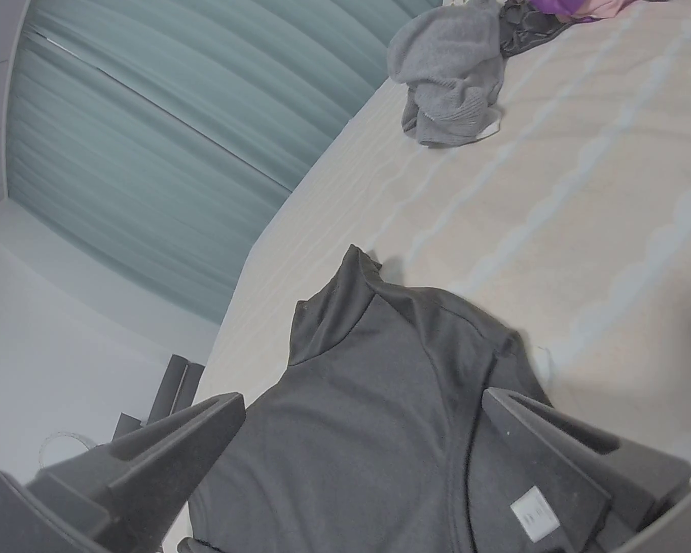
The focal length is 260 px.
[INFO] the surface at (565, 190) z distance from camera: 5.4 inches
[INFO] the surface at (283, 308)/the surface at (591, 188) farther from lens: The surface at (283, 308)
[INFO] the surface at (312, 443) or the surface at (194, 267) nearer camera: The surface at (312, 443)
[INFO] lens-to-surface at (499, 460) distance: 4.0 inches
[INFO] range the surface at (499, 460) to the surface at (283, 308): 16.7 inches
